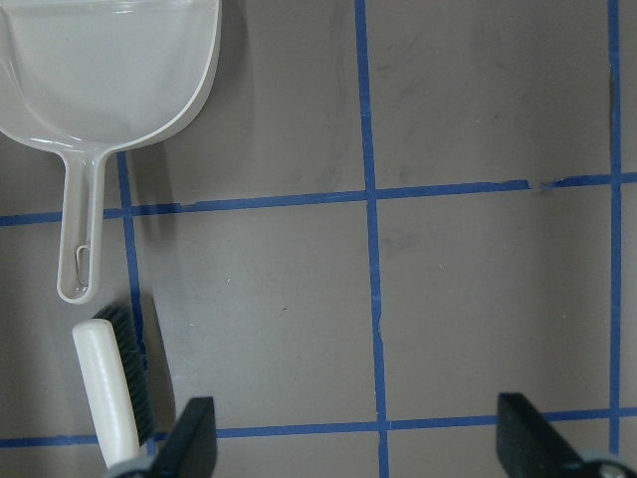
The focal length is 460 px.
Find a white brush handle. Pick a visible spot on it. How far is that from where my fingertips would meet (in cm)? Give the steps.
Where the fingertips would meet: pixel (355, 408), depth ≈ 16.0 cm
White brush handle: pixel (94, 336), depth ≈ 41.5 cm
Forward = object depth - fingertip depth = 41.5 - 16.0 = 25.5 cm
Right of the fingertips ≈ -21.9 cm
Down from the fingertips ≈ 3.1 cm
Straight-line distance = √(forward² + right² + down²) = √(25.5² + (-21.9)² + 3.1²) = 33.8 cm
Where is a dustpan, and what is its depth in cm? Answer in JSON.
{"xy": [105, 77], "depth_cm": 44.6}
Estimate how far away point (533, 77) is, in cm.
43.6
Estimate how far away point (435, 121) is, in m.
0.443
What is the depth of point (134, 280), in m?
0.468
